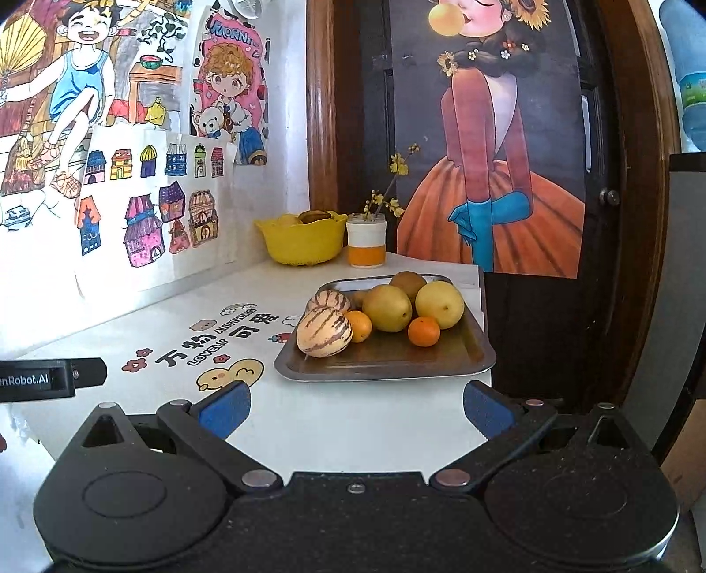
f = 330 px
Determine whether the dull orange-yellow round fruit at <422, 333> is wider than 5.3 centimetres. No.
What's the z-distance of the dull orange-yellow round fruit at <422, 333> from the camera? 32.9 centimetres.
Determine whether the pale striped fruit at <324, 331> is narrower than 10 centimetres. Yes.
Please give distance of the metal tray at <464, 351> from the pale striped fruit at <324, 331>. 14.0 centimetres.
